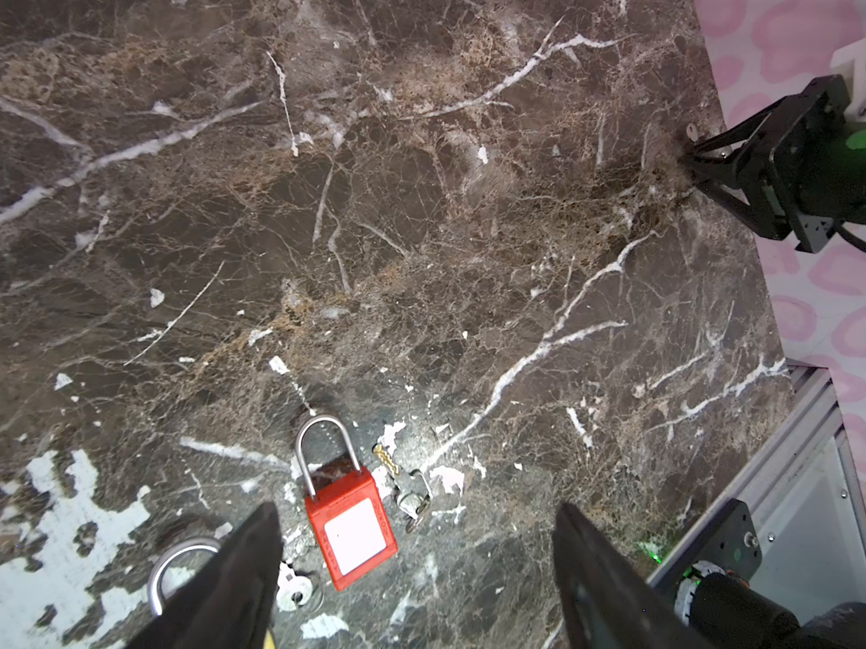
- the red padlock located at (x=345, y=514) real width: 4 centimetres
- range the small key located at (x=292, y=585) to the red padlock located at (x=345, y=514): 5 centimetres
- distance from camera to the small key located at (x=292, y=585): 22 centimetres
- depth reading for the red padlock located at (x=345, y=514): 21 centimetres
